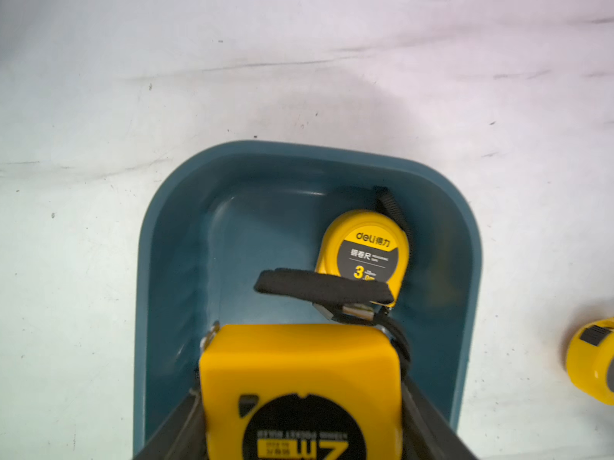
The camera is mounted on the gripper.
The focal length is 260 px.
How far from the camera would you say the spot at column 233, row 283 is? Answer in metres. 0.176 m
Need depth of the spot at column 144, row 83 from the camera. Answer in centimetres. 15.3 cm
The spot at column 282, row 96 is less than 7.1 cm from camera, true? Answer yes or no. no
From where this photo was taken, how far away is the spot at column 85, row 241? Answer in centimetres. 15.9 cm
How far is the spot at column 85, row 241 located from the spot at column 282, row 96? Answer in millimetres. 154 mm
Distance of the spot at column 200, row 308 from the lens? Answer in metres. 0.172 m
